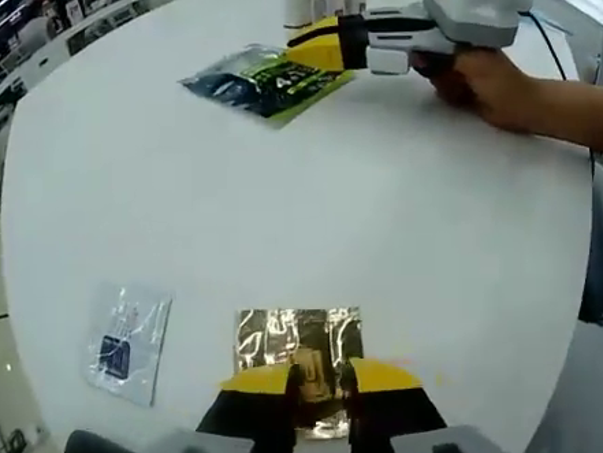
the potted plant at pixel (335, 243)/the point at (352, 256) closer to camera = no potted plant visible
depth reading for the point at (398, 293) = 13.7 cm
white round table pixel = (278, 197)
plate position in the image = no plate in this image
dark printed sachet position in the image = (264, 81)
the gold foil sachet at pixel (294, 341) depth (from camera) = 12.6 cm
